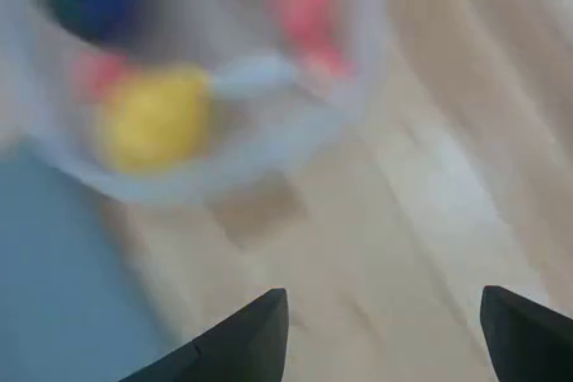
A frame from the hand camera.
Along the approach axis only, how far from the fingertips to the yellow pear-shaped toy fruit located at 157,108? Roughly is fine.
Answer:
11cm.
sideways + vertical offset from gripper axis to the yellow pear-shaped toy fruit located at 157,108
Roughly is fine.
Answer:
10cm left; 4cm up.
